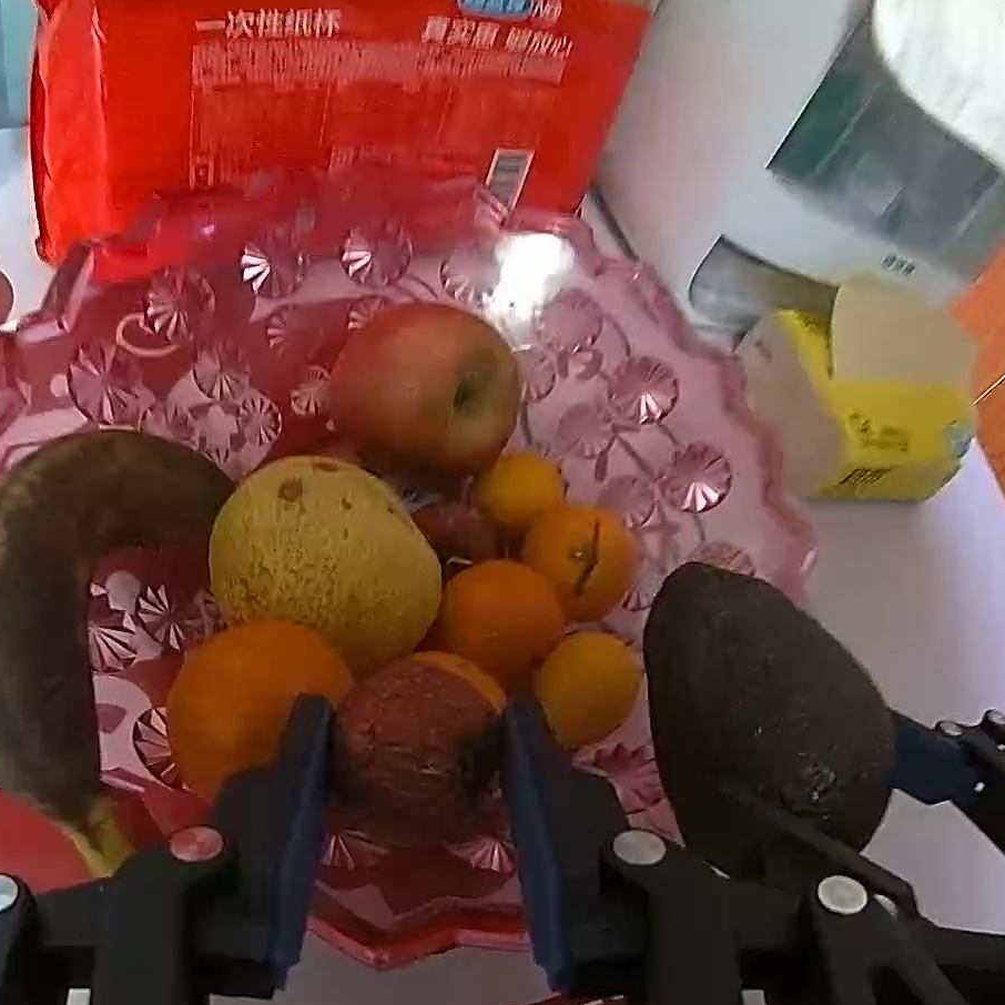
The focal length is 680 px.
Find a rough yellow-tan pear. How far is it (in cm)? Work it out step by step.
Location: (323, 556)
Opposite edges: (218, 516), (439, 601)
Span in pixels = √((439 - 218)² + (601 - 516)²) = 237 px
Real span ≈ 6.1 cm
Distance from the camera = focal length × real span / span in pixels = 680 × 6.1 / 237 = 17.5 cm
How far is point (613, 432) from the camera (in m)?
0.26
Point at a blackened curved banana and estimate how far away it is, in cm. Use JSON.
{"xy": [43, 603], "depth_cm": 12.0}
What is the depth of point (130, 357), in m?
0.21
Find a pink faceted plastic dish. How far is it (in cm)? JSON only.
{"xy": [233, 327], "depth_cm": 24.3}
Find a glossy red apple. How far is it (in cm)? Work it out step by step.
Location: (428, 387)
Opposite edges: (344, 345), (508, 442)
Span in pixels = √((508 - 344)² + (442 - 345)²) = 191 px
Real span ≈ 6.6 cm
Distance from the camera = focal length × real span / span in pixels = 680 × 6.6 / 191 = 23.5 cm
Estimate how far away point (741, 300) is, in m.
0.33
